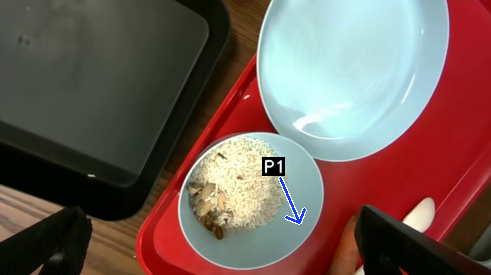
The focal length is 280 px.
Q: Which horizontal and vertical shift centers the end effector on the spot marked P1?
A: Right: 2.7 inches and down: 4.7 inches.
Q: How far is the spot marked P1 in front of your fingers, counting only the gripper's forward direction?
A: 4.5 inches.
